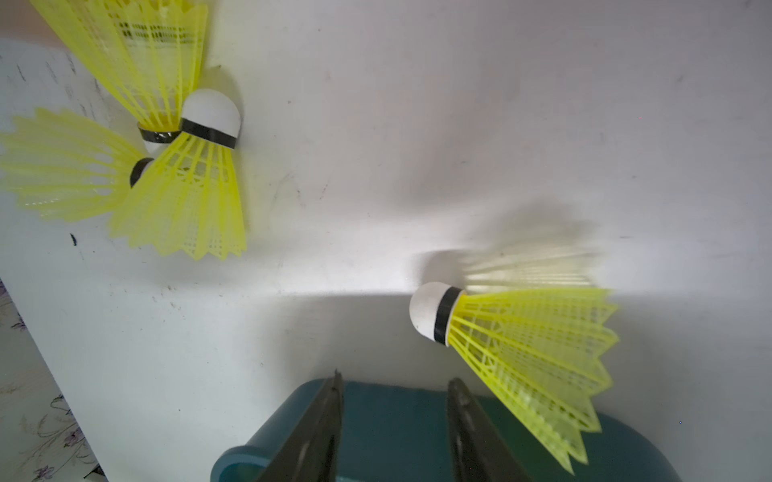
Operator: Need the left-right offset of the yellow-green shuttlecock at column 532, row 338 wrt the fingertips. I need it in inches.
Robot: 2.2 in right
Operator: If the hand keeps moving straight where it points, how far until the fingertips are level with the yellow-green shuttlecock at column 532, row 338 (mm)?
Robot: roughly 15 mm
